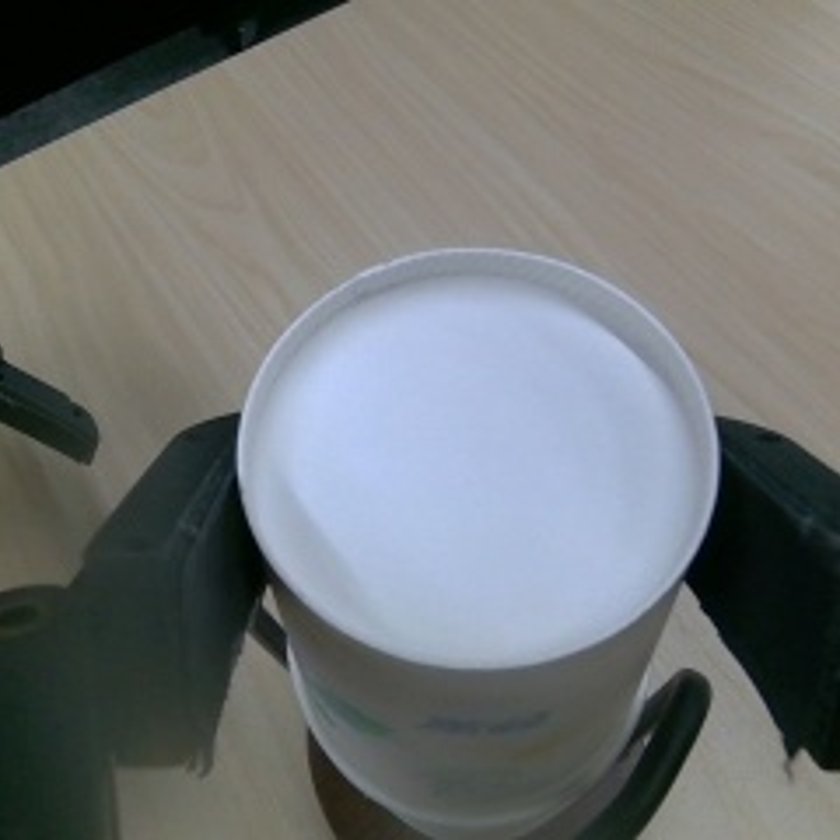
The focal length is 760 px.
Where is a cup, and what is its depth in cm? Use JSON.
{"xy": [481, 449], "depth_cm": 8.3}
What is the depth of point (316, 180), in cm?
38.1
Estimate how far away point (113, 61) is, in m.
1.258
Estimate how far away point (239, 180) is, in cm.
38.6
